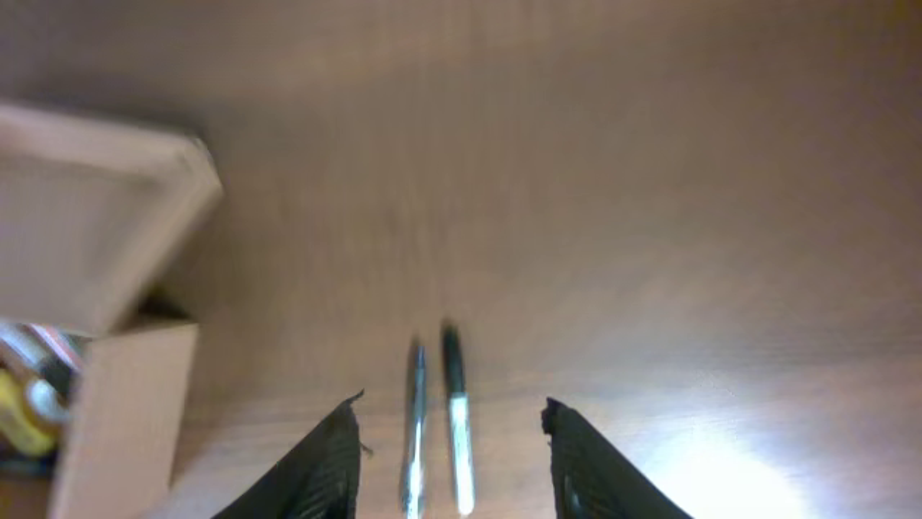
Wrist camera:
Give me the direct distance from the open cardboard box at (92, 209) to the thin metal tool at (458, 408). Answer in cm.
29.2 cm.

